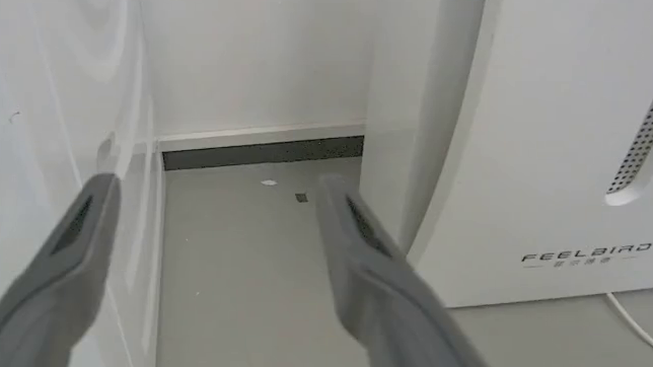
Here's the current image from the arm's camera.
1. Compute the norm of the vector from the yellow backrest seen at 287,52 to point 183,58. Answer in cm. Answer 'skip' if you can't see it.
skip
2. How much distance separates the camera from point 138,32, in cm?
around 62.1cm
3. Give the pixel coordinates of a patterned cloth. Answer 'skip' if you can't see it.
skip
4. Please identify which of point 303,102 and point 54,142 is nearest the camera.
point 54,142
